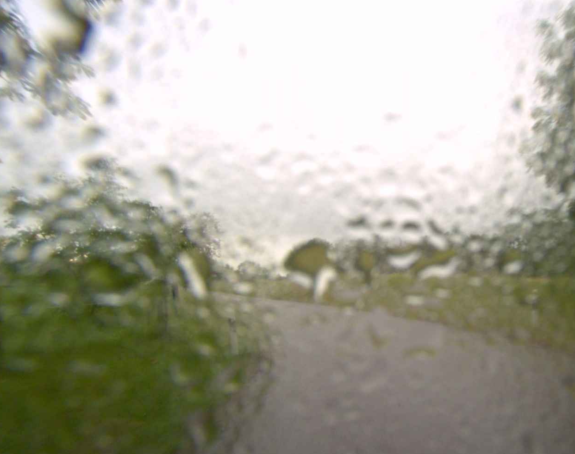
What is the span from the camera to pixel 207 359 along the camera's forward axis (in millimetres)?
9046

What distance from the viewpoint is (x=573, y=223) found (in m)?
10.4

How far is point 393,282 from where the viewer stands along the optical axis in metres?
21.9

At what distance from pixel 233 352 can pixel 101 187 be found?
6.54 m

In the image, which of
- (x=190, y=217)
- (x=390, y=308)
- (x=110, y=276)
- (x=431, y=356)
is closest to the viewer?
(x=431, y=356)

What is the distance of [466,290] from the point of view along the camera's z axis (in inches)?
640

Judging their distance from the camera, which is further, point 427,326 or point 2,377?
point 427,326

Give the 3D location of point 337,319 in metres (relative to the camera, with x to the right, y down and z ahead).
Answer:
(2.00, 3.50, 15.80)

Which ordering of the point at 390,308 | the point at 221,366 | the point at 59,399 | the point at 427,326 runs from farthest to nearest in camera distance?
the point at 390,308, the point at 427,326, the point at 221,366, the point at 59,399

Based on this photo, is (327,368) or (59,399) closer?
(59,399)

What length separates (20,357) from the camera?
7.42 meters

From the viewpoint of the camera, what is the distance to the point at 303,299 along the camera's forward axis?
28584mm

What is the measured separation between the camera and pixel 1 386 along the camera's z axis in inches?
268

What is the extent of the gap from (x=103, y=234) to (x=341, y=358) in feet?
22.1

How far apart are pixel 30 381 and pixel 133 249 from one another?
623cm

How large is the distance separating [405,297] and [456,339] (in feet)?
26.1

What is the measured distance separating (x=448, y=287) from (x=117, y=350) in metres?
13.4

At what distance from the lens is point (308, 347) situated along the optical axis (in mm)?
10278

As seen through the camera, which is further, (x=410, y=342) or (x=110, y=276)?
(x=110, y=276)

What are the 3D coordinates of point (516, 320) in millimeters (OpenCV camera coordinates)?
(5818, 2309, 9513)

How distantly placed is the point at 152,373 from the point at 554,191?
11752 mm

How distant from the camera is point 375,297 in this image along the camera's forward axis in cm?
1925

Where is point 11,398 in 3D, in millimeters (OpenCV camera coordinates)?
(-3505, 2314, 6362)
